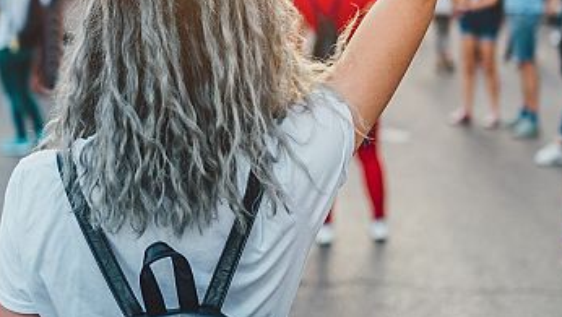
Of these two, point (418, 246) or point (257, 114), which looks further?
point (418, 246)

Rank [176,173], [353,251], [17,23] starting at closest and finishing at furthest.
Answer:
[176,173] < [353,251] < [17,23]

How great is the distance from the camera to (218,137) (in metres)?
1.73

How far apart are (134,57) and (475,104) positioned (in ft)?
36.1

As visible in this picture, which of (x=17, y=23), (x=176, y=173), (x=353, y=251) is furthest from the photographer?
(x=17, y=23)

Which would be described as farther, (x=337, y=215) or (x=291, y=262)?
(x=337, y=215)

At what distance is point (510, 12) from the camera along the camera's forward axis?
10.9 metres

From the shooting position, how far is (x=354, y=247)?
6849 mm

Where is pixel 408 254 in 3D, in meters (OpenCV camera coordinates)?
(0.70, 0.52, 6.67)

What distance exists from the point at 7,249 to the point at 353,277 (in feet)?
15.0

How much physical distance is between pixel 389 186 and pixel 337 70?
6.60m

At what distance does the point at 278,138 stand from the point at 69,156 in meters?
0.31

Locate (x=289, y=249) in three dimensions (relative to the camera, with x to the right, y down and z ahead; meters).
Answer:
(0.01, 0.14, 1.81)

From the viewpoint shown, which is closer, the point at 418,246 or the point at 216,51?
the point at 216,51

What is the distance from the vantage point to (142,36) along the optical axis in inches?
68.1

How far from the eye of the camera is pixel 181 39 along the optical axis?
1739 millimetres

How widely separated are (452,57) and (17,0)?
27.9 feet

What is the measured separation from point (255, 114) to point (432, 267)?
477 cm

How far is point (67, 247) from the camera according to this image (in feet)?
5.62

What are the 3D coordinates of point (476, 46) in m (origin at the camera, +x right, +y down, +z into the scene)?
(1.79, -1.03, 11.04)

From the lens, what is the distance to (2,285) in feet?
5.86

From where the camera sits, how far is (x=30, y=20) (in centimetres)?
978

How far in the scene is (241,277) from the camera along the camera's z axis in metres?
1.77
